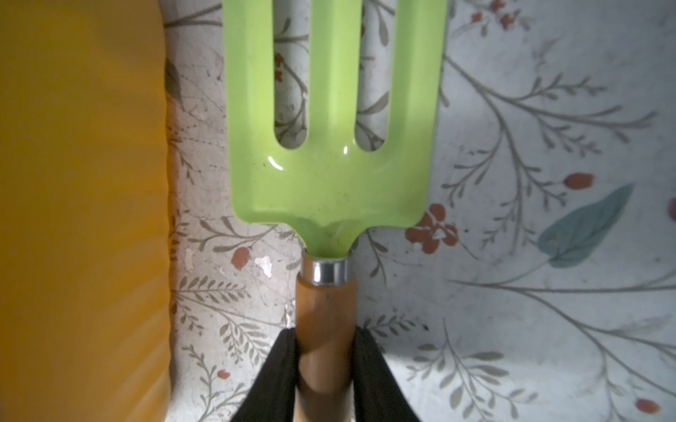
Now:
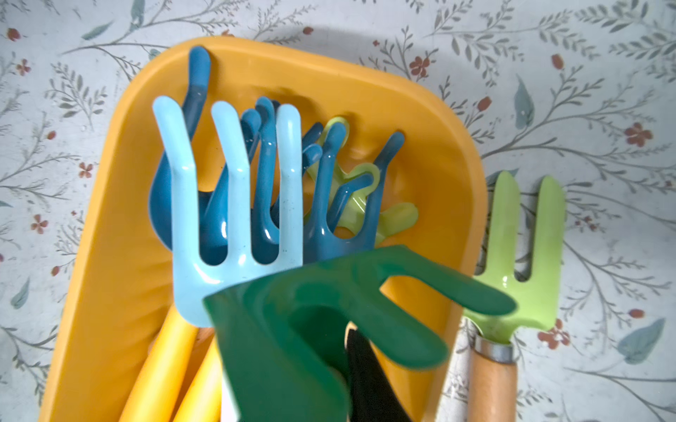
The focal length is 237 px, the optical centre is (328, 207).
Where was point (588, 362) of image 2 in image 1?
[487, 269]
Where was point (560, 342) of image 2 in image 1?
[441, 241]
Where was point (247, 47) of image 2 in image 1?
out of view
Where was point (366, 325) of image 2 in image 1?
moved
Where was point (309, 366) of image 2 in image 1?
moved
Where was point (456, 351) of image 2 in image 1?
[286, 267]
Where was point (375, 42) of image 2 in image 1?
out of view
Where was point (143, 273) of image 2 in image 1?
out of view
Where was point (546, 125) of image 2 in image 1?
out of view
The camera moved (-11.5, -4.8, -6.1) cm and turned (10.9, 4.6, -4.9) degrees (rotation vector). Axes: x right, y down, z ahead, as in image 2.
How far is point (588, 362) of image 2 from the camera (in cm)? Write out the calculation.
In image 1: (487, 269)
Lens distortion: small, but non-square pixels can throw off triangulation
Depth by eye: about 15.1 cm
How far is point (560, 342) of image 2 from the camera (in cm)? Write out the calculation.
In image 1: (441, 241)
Lens distortion: small, but non-square pixels can throw off triangulation
Depth by eye: about 15.2 cm
